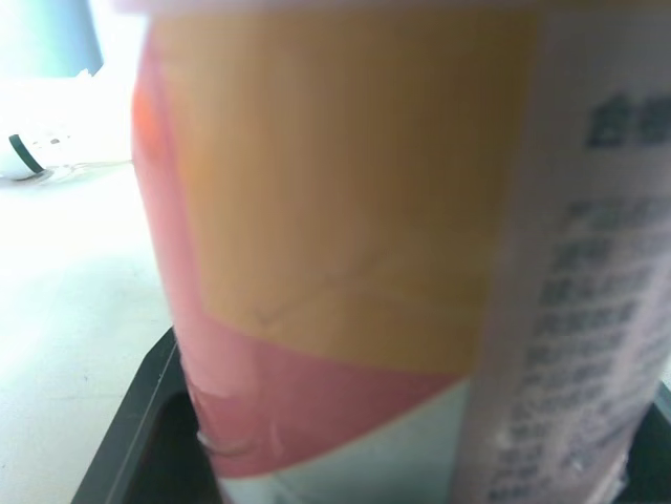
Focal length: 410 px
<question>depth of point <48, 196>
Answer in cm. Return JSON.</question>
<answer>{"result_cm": 24.5}</answer>
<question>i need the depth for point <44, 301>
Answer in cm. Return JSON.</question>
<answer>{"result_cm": 15.1}</answer>
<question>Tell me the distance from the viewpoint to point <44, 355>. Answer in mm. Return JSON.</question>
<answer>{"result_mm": 127}</answer>
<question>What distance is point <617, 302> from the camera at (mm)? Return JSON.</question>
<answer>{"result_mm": 51}</answer>
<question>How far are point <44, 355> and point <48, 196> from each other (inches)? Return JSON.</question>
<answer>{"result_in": 6.2}</answer>
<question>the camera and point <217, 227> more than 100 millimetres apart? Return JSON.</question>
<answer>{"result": false}</answer>
